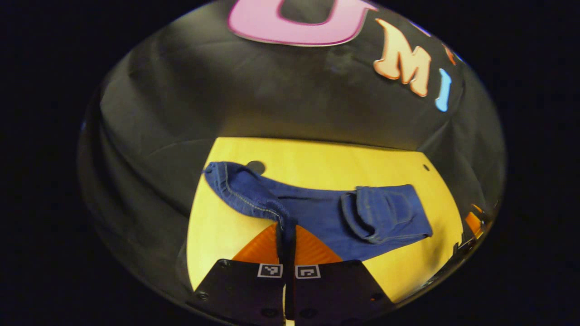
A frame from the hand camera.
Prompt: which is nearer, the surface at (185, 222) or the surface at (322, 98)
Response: The surface at (322, 98), I think.

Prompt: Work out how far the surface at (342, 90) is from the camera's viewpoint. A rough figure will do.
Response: About 296 millimeters.

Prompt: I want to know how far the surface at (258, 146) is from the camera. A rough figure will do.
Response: 425 millimeters from the camera.

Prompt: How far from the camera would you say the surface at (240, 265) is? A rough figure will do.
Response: Estimated at 67 millimeters.

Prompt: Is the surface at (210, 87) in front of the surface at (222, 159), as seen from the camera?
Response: yes

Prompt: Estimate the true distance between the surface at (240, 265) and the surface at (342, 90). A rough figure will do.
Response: About 397 millimeters apart.

